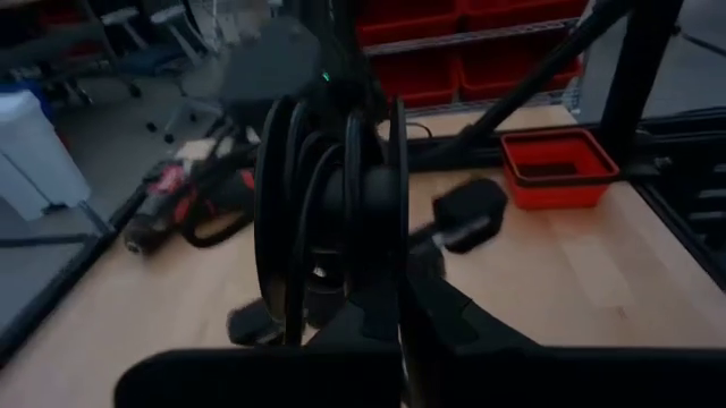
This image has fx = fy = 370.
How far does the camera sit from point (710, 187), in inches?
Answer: 21
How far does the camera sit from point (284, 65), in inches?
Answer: 8
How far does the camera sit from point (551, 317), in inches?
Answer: 13
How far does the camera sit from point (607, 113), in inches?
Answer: 19
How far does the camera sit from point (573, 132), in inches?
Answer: 20
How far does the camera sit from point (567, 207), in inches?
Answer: 18
